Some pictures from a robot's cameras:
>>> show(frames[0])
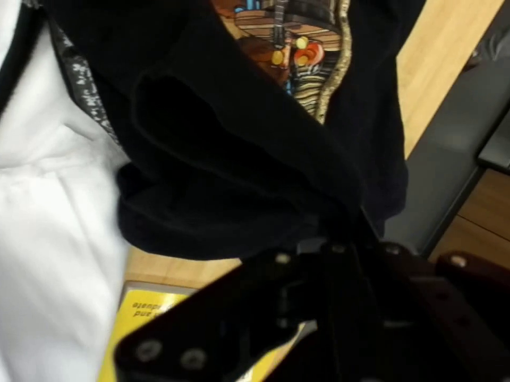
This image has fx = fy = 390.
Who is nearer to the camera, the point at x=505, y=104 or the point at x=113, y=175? The point at x=113, y=175
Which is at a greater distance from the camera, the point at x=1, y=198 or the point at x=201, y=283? The point at x=201, y=283
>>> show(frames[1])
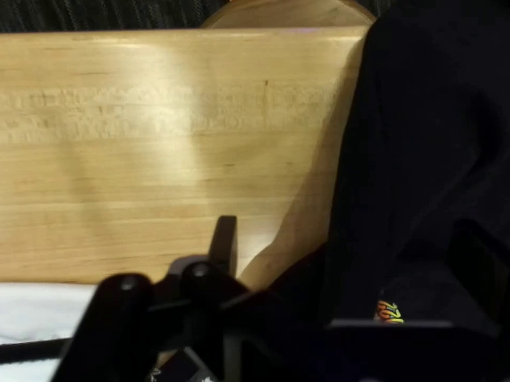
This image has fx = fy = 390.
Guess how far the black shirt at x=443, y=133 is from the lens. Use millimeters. 208 mm
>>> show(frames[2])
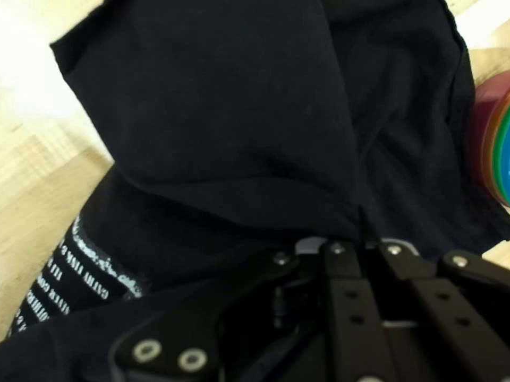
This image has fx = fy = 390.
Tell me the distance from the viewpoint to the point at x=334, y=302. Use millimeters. 92 mm
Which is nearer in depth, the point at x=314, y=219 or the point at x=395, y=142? The point at x=314, y=219
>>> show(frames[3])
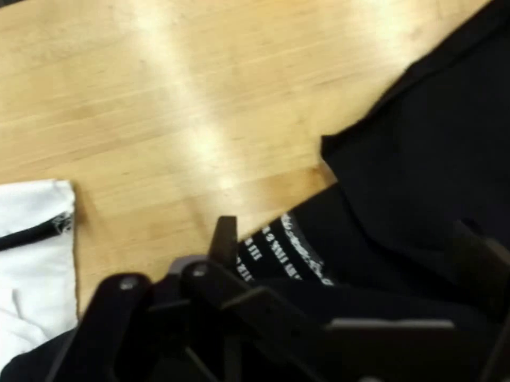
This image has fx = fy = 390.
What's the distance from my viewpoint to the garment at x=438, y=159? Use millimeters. 257 mm
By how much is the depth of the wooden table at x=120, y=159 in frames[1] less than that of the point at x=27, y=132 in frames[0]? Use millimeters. 57 mm
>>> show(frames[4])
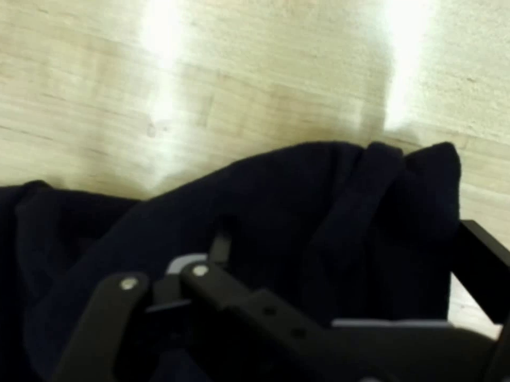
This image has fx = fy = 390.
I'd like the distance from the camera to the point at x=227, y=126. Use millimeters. 172 mm
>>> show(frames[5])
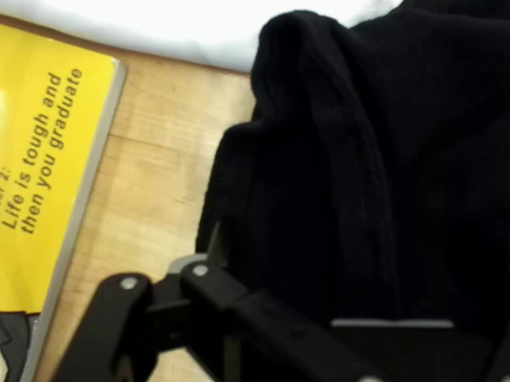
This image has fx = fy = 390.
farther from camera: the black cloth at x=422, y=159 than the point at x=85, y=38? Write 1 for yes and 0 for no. 0
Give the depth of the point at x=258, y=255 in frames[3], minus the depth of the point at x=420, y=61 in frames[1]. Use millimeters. 95 mm
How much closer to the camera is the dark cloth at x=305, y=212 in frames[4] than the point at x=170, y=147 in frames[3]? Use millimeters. 157 mm
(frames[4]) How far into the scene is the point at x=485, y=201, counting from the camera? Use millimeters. 177 mm
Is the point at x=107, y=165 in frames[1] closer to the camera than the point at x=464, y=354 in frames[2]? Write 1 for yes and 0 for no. 0
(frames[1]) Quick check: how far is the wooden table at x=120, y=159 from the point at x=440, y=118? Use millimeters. 175 mm
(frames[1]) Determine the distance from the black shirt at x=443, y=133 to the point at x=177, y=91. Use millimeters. 144 mm
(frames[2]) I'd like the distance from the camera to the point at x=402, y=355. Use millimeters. 84 mm
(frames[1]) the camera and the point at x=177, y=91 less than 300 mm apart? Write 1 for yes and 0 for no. 1
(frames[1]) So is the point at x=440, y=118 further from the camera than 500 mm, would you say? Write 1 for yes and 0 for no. 0
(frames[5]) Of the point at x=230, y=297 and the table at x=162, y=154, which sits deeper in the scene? The table at x=162, y=154
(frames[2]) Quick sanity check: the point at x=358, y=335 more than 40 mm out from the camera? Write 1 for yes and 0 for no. 1
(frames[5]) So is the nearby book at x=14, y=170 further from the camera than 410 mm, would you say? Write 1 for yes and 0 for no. 0
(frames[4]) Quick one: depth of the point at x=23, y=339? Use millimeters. 176 mm
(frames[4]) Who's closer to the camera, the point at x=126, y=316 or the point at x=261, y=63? The point at x=126, y=316
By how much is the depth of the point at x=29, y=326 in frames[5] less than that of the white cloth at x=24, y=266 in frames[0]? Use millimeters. 94 mm
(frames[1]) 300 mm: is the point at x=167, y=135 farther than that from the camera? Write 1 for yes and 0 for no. 0
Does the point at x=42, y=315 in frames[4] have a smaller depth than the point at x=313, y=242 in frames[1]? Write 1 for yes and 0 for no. 1
